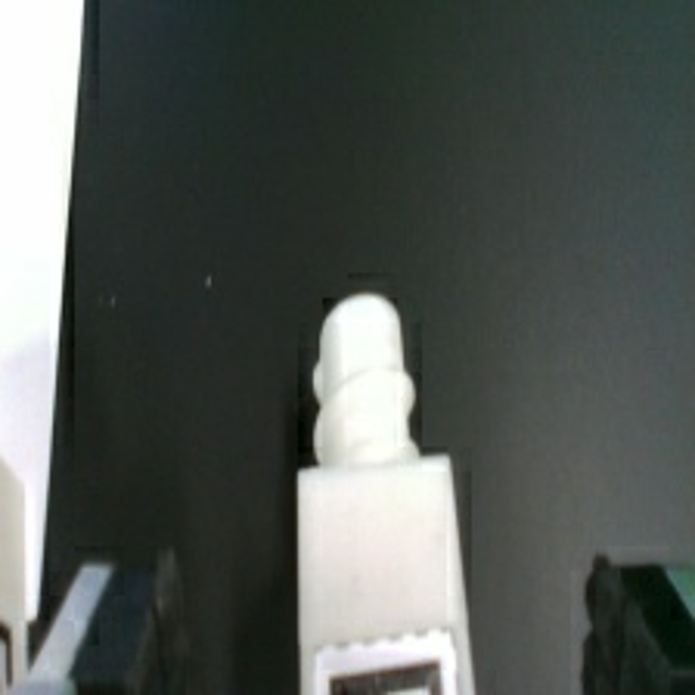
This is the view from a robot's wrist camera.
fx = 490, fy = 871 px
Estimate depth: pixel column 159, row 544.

around 4.7 in

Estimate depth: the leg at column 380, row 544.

around 3.6 in

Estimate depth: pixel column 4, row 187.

around 5.9 in

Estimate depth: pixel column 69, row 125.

around 6.2 in

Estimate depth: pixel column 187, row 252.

around 5.7 in

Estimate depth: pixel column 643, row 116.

around 6.7 in

